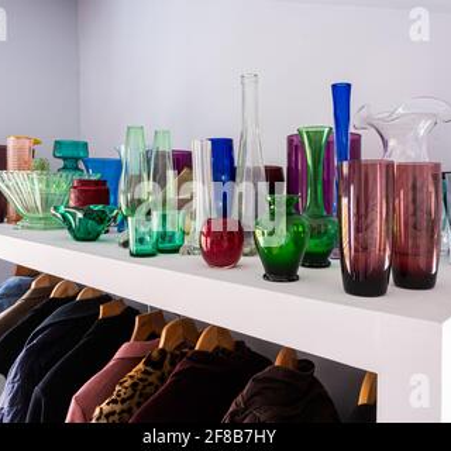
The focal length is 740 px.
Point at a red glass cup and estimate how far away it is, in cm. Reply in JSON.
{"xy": [365, 224], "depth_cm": 89.2}
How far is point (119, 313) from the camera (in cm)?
151.5
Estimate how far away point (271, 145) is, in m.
1.53
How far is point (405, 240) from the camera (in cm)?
93.4
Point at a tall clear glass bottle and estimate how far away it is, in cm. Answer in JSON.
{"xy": [250, 167], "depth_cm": 119.4}
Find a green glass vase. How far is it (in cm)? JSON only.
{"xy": [316, 200], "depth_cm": 110.5}
